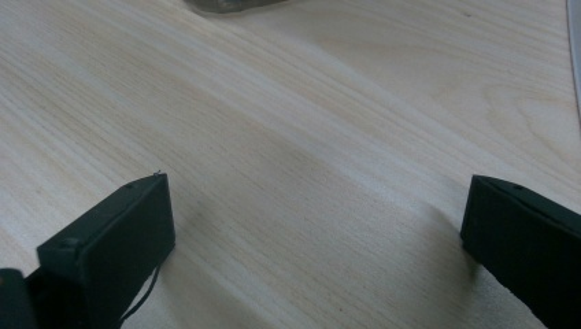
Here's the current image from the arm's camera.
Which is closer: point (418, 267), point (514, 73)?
The closer one is point (418, 267).
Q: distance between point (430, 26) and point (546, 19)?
About 5.7 centimeters.
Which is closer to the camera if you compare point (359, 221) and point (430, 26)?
Point (359, 221), it seems.
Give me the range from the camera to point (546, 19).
It's roughly 14.4 centimeters from the lens.
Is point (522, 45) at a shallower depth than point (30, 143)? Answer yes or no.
No.
